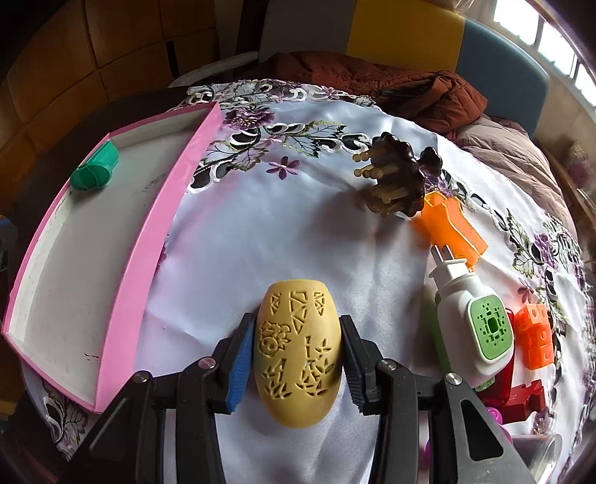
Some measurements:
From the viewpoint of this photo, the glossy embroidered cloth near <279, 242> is 15.0 centimeters away.
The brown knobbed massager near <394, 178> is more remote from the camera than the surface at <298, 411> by 5.2 centimeters.
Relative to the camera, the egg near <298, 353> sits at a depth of 9.2 centimeters.
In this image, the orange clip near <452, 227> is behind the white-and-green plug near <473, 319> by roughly 5.2 centimeters.
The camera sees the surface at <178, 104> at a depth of 30.1 centimeters.
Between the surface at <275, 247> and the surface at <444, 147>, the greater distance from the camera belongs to the surface at <444, 147>.
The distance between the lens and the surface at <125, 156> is 21.3 centimeters.
